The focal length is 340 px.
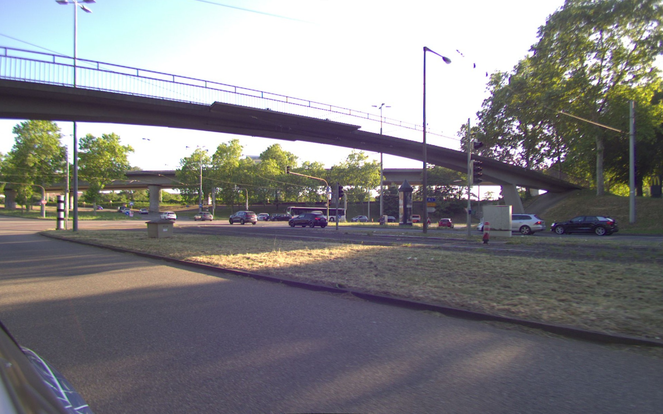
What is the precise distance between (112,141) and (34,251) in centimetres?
6552

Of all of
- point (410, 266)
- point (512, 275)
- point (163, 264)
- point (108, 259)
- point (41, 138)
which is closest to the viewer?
point (512, 275)

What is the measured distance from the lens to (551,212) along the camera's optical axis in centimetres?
3650

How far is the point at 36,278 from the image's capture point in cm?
815

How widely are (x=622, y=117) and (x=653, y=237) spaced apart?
12075mm

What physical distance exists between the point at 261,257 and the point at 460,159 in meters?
23.2

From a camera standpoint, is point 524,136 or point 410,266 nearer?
point 410,266

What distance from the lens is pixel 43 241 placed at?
1904 cm

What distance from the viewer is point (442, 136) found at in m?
27.0

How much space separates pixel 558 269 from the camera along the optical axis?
24.7 feet

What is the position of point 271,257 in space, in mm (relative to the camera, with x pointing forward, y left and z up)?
(10377, 1645, -1522)

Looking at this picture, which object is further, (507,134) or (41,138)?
(41,138)

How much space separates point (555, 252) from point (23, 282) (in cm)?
1425

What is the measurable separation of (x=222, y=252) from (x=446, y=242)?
931 cm

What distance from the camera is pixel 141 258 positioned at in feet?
35.1

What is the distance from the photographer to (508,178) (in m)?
34.2

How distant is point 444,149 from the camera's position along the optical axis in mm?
27080

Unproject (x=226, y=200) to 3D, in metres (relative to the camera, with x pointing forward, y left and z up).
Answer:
(79.24, 22.99, 1.12)

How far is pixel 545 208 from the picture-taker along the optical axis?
38759 mm

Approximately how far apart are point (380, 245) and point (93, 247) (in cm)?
1190

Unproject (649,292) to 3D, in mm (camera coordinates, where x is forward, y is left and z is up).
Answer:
(5586, -5231, -1363)

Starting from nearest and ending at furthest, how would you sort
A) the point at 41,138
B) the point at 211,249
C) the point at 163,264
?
1. the point at 163,264
2. the point at 211,249
3. the point at 41,138

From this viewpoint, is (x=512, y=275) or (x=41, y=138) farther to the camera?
(x=41, y=138)
